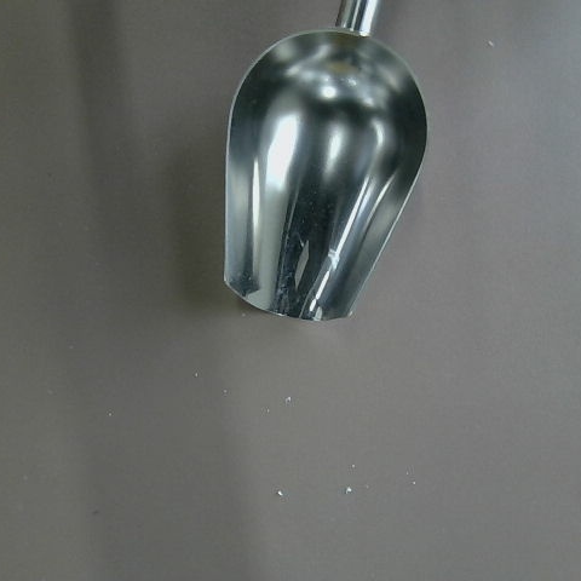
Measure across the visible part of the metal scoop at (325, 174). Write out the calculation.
Actual size ~ 14.3 cm
Edges: (323, 320), (327, 29)
Size in the image = sqrt((327 - 323)**2 + (320 - 29)**2) = 291 px
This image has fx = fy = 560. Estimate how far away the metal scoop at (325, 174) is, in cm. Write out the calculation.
Distance from the camera = focal length * actual size / size in the image = 560 * 14.3 / 291 = 27.5 cm
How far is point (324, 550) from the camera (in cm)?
32.1
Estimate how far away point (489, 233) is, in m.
0.310
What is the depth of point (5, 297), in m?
0.311
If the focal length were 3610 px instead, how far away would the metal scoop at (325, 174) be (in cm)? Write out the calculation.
Distance from the camera = focal length * actual size / size in the image = 3610 * 14.3 / 291 = 177.4 cm
